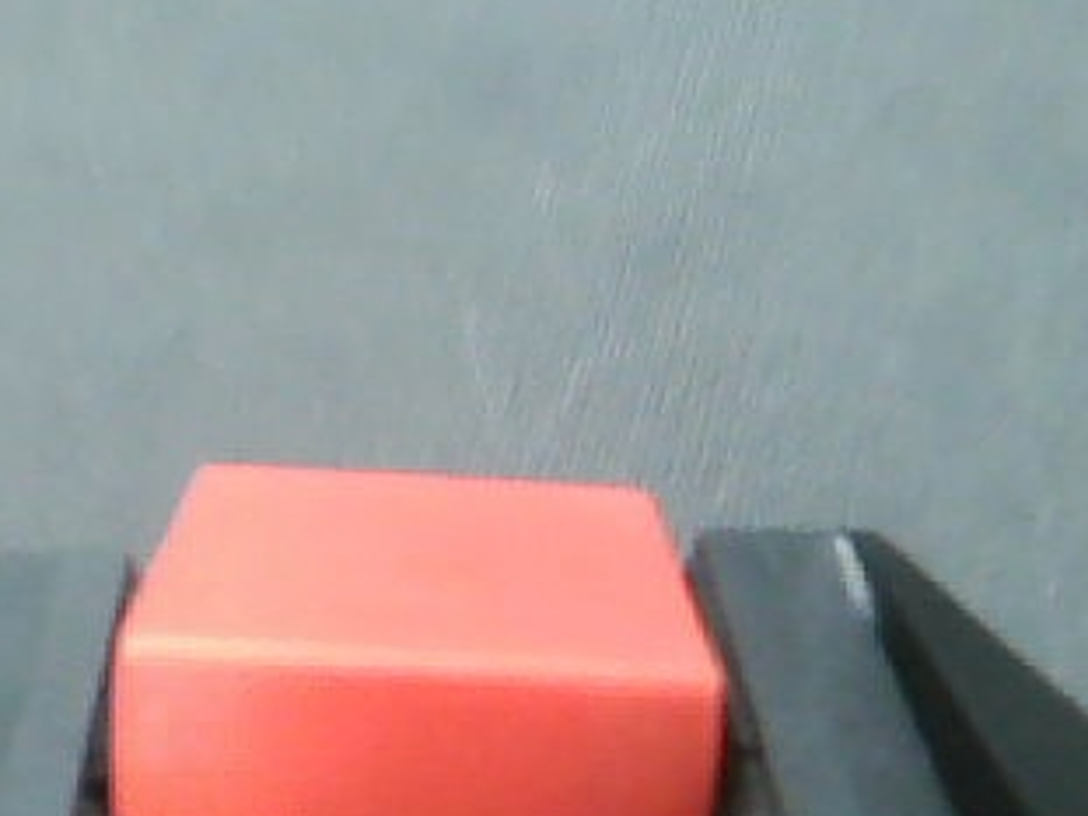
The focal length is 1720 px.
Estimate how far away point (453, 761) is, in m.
0.094
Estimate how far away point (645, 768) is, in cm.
9.3
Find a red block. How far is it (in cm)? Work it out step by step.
Position in the image: (418, 702)
Opposite edges: (113, 775), (715, 775)
Size in pixels = 715 − 113 = 602 px
True size ≈ 3.2 cm
Distance = focal length × true size ÷ size in pixels = 1720 × 3.2 ÷ 602 = 9.1 cm
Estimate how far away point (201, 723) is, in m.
0.094
